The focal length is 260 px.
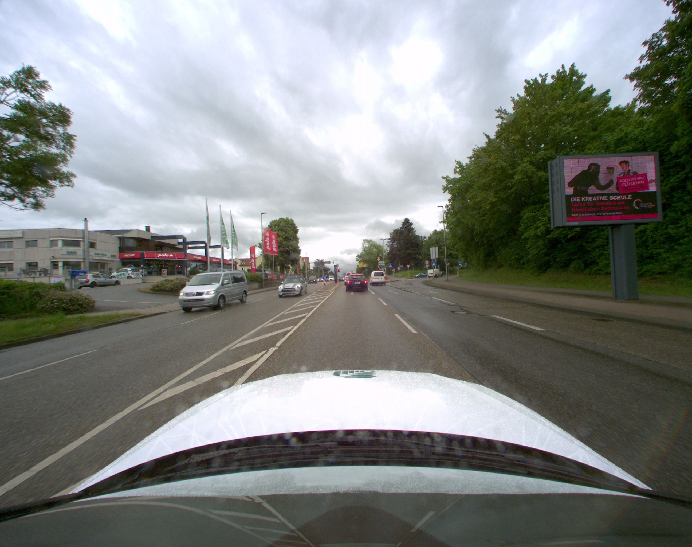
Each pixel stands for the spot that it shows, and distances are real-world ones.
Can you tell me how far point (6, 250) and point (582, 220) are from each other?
61469 mm

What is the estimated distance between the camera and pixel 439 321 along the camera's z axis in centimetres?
781

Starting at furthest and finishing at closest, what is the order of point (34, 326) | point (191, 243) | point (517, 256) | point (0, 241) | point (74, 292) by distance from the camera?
1. point (191, 243)
2. point (0, 241)
3. point (517, 256)
4. point (74, 292)
5. point (34, 326)

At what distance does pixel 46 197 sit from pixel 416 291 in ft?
62.4

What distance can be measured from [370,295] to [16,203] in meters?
15.3

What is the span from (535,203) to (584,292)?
11.3 meters

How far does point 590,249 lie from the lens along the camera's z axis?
17581 mm

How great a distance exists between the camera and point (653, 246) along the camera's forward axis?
1305cm

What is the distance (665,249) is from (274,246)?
41.4 meters

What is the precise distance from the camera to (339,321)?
8170 mm

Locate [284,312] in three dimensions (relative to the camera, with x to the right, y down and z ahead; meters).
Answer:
(-2.75, 1.66, 10.76)

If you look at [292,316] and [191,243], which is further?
[191,243]

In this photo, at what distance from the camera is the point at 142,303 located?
16648 millimetres

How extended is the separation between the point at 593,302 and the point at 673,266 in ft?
24.5

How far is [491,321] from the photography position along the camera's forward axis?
777 centimetres

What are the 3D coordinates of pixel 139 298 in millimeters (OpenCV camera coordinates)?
(-15326, 1908, 18805)

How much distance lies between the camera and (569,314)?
8.55m

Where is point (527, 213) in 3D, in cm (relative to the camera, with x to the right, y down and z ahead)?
(1297, -423, 1898)

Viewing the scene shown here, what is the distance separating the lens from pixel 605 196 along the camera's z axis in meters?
10.2

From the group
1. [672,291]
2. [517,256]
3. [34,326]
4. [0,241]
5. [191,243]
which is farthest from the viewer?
[191,243]

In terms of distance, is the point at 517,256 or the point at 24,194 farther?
the point at 517,256

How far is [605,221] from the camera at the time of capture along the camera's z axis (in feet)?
33.5

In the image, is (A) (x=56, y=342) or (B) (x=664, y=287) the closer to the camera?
(A) (x=56, y=342)
